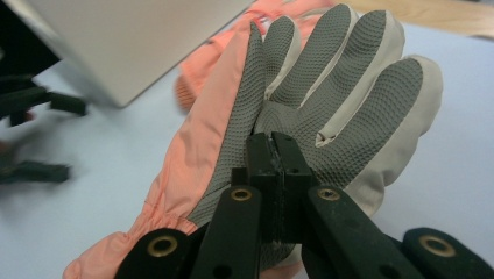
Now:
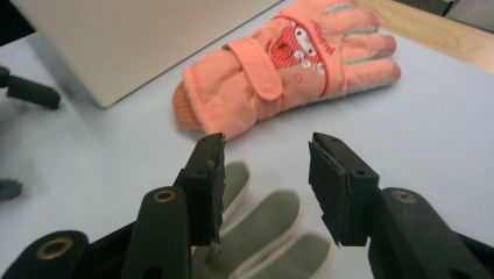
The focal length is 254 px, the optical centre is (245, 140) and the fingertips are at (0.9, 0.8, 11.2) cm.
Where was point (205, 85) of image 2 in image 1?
[197, 70]
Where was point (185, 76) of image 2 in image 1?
[182, 68]
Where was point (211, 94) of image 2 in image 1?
[202, 77]
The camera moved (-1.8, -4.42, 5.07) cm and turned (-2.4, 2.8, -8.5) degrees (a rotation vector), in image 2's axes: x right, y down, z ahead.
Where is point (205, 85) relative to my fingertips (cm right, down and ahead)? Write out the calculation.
Match in image 1: (197, 70)
Lens distortion: small
Without the rotation = (197, 70) rotated by (2.4, -2.8, 8.5) degrees = (195, 50)
Shift in y = 50 - 85 = -35 px
Pixels from centre = 50 - 140 = -90 px
Depth = (focal length * move down - pixels from centre * move ahead) / shift = (254 * (-4.42) - (-90) * 5.07) / (-35) = (-1122.68 - (-456.3)) / (-35) = -666.38 / (-35) = 19.0 cm
Right of the camera = (x - centre x) * depth / focal length = (205 - 245) * 19.0 / 254 = -3.0 cm
Down from the camera = (y - centre y) * depth / focal length = (85 - 140) * 19.0 / 254 = -4.1 cm
Offset = (right, down, depth) - fingertips = (-3.0, -4.1, 19.0) - (0.9, 0.8, 11.2) = (-3.9, -4.9, 7.8) cm
Would closing now pinch that exact spot? no
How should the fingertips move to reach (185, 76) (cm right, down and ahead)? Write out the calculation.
Match in image 1: (182, 68)
Lens distortion: small
Without the rotation = (182, 68) rotated by (2.4, -2.8, 8.5) degrees = (180, 46)
Shift in y = 46 - 76 = -30 px
Pixels from centre = 46 - 140 = -94 px
Depth = (focal length * move down - pixels from centre * move ahead) / shift = (254 * (-4.42) - (-94) * 5.07) / (-30) = (-1122.68 - (-476.58)) / (-30) = -646.1 / (-30) = 21.5 cm
Right of the camera = (x - centre x) * depth / focal length = (185 - 245) * 21.5 / 254 = -5.1 cm
Down from the camera = (y - centre y) * depth / focal length = (76 - 140) * 21.5 / 254 = -5.4 cm
Offset = (right, down, depth) - fingertips = (-5.1, -5.4, 21.5) - (0.9, 0.8, 11.2) = (-6.0, -6.2, 10.3) cm
Would closing now pinch that exact spot? no
